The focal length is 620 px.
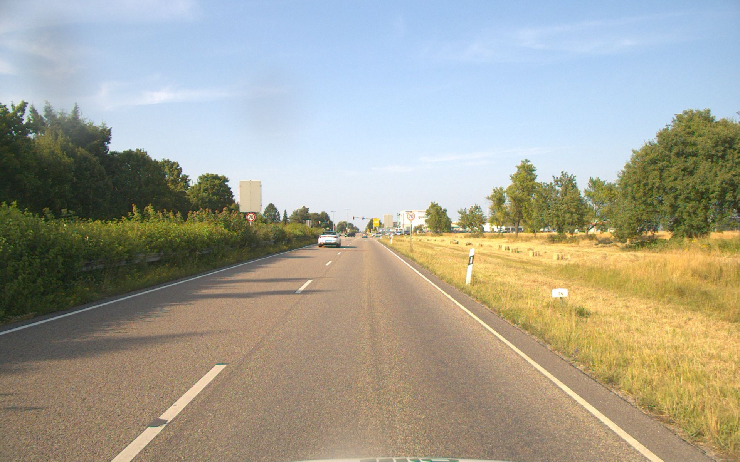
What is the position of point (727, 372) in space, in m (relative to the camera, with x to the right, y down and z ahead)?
(3.84, 1.51, 6.79)

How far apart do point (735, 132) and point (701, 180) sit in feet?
17.7

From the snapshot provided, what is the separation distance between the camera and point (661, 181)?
144 feet

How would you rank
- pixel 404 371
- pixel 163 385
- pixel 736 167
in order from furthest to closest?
1. pixel 736 167
2. pixel 404 371
3. pixel 163 385

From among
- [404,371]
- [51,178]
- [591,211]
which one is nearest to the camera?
[404,371]

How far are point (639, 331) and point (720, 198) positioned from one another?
37598 mm

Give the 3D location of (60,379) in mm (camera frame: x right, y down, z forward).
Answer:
(-3200, 1469, 6304)

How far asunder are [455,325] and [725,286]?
7790mm

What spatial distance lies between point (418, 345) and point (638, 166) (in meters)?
40.4

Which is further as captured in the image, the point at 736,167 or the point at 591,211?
the point at 591,211

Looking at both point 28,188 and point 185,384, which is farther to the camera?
point 28,188

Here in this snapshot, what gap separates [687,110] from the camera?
48576mm

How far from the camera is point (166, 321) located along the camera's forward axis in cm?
1017

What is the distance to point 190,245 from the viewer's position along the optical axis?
22.4 m

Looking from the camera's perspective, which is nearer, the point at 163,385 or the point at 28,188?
the point at 163,385

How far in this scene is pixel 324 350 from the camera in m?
7.87

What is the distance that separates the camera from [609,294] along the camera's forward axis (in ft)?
53.2

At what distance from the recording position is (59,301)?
11593 millimetres

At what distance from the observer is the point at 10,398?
5521 millimetres

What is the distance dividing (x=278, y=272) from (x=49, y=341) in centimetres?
1370

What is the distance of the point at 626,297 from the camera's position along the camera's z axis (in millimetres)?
15322

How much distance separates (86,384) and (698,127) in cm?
4808

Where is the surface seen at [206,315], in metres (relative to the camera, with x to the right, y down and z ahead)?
(-3.01, 1.49, 11.01)
